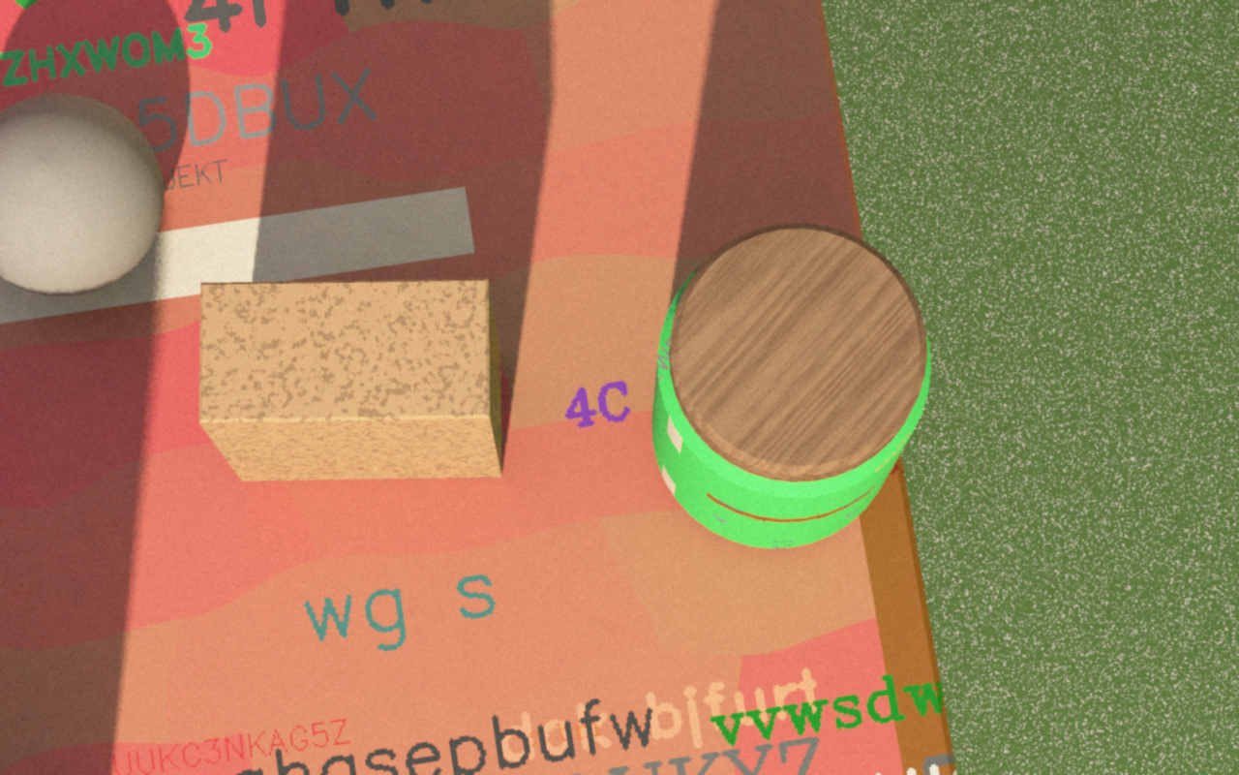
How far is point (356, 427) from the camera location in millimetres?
776

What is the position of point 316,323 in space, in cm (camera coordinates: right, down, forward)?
(-7.7, -1.6, 77.0)

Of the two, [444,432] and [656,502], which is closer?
[444,432]

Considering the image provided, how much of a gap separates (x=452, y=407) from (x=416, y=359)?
0.050 ft

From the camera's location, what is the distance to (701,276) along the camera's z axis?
2.453ft

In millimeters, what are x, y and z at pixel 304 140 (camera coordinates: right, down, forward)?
(-92, -72, 876)

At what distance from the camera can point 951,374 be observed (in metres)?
1.644

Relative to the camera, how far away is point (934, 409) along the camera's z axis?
164.0 cm

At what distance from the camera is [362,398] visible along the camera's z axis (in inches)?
30.15

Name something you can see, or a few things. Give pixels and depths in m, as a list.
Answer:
- box (351, 379): 0.767 m
- jar (787, 384): 0.742 m

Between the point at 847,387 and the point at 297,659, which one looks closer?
the point at 847,387

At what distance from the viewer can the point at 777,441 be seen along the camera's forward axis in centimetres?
74.0

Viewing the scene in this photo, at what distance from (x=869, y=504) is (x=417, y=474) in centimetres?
12.8

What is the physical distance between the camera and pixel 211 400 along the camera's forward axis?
0.766 metres

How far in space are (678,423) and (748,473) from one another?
22 millimetres

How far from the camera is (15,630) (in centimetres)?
84.8

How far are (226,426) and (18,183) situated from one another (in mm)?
100
